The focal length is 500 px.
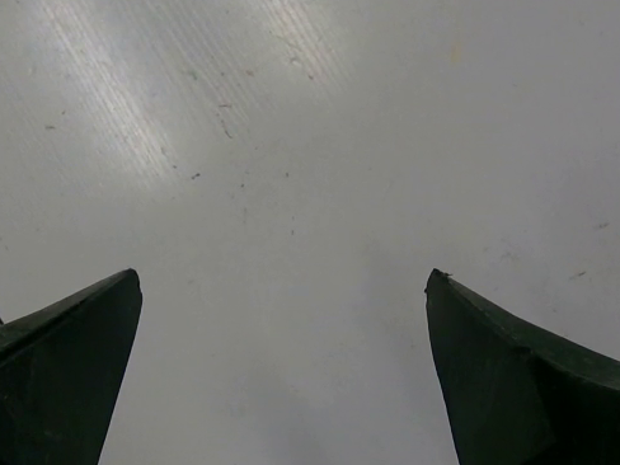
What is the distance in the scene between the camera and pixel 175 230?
1.144 feet

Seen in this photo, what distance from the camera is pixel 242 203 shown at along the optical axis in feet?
1.132

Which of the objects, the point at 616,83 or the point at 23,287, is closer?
the point at 616,83

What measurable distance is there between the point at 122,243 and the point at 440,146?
0.230 m

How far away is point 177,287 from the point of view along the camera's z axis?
353 mm

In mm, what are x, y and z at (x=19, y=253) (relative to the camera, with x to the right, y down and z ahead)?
(-210, 15, 354)

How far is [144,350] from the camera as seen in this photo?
1.179ft

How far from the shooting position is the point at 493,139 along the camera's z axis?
13.21 inches

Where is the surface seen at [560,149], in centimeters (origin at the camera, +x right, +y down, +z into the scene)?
(16.8, -5.6, 33.5)

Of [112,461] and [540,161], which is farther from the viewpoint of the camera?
[112,461]

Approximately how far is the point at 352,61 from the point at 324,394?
0.232 metres

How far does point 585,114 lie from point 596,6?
0.229 ft

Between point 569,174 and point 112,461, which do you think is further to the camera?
point 112,461

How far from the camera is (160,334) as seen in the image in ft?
1.173

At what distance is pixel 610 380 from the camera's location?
0.074 metres

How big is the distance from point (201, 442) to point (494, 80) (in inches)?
12.91

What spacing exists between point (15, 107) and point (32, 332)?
309mm

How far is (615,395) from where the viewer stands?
0.208 ft

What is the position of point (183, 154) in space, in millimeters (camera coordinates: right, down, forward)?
(-88, -54, 342)

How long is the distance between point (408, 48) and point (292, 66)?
78 mm

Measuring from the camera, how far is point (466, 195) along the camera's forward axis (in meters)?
0.340
